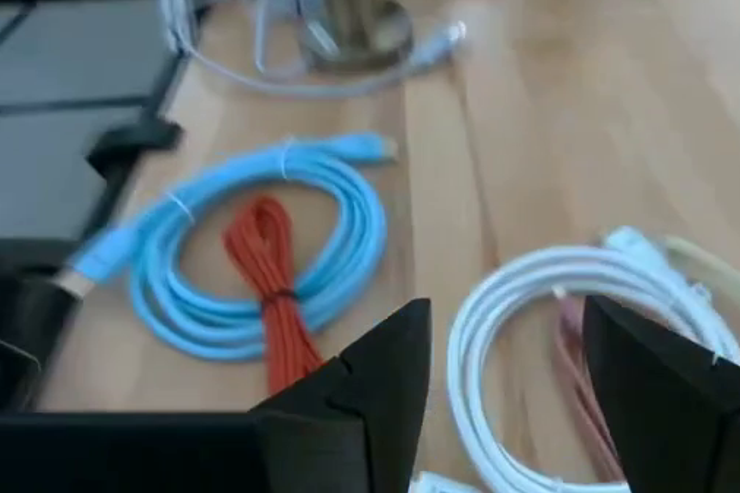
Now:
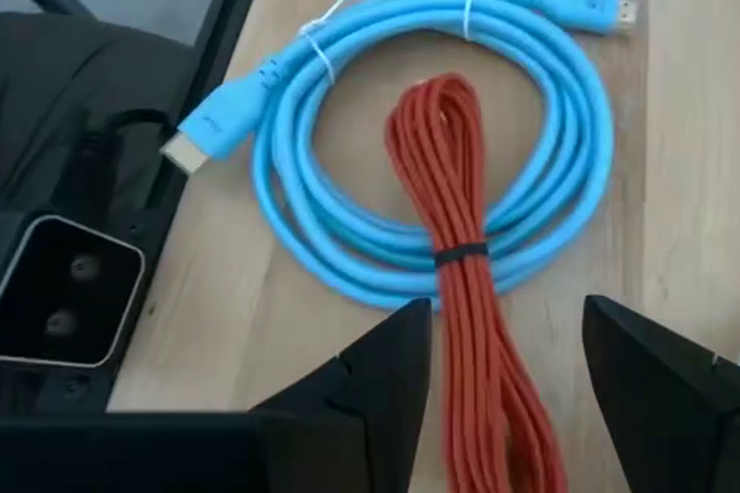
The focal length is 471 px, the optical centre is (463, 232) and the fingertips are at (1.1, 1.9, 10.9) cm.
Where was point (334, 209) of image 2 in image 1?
[188, 297]
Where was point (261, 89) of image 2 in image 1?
[136, 233]
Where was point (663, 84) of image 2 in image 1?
[419, 184]
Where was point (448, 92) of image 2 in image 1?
[263, 207]
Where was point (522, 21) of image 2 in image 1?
[322, 162]
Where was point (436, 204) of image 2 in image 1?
[257, 272]
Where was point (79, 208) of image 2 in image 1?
out of view
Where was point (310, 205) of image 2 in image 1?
[173, 299]
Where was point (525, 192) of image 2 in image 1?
[328, 261]
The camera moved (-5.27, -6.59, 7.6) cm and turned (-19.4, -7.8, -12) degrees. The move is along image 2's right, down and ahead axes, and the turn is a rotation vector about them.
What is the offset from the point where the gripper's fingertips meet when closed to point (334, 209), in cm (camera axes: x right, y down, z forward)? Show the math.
Match in image 1: (188, 297)
Lens distortion: small
With the camera's turn undone = (188, 297) rotated by (19.4, 7.8, 12) degrees = (271, 87)
Parallax in y = 87 − 209 = -122 px
Pixels from centre = 87 − 232 = -145 px
Depth = (focal length × move down − pixels from centre × move ahead) ÷ parallax = (471 × (-6.59) − (-145) × 7.6) ÷ (-122) = (-3103.89 − (-1102)) ÷ (-122) = -2001.89 ÷ (-122) = 16.4 cm
Right of the camera = (x − centre x) × depth ÷ focal length = (334 − 463) × 16.4 ÷ 471 = -4.5 cm
Down from the camera = (y − centre y) × depth ÷ focal length = (209 − 232) × 16.4 ÷ 471 = -0.8 cm
From the fingertips = (right, down, depth) − fingertips = (-4.5, -0.8, 16.4) − (1.1, 1.9, 10.9) = (-5.6, -2.7, 5.5) cm
Would closing now pinch that exact spot? no
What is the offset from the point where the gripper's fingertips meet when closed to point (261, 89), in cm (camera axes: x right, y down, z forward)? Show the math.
Match in image 1: (136, 233)
Lens distortion: small
With the camera's turn undone = (136, 233) rotated by (19.4, 7.8, 12) degrees = (225, 11)
Parallax in y = 11 − 89 = -78 px
Pixels from centre = 11 − 232 = -221 px
Depth = (focal length × move down − pixels from centre × move ahead) ÷ parallax = (471 × (-6.59) − (-221) × 7.6) ÷ (-78) = (-3103.89 − (-1679.6)) ÷ (-78) = -1424.29 ÷ (-78) = 18.3 cm
Right of the camera = (x − centre x) × depth ÷ focal length = (261 − 463) × 18.3 ÷ 471 = -7.8 cm
Down from the camera = (y − centre y) × depth ÷ focal length = (89 − 232) × 18.3 ÷ 471 = -5.6 cm
From the fingertips = (right, down, depth) − fingertips = (-7.8, -5.6, 18.3) − (1.1, 1.9, 10.9) = (-8.9, -7.5, 7.4) cm
Would closing now pinch that exact spot? no
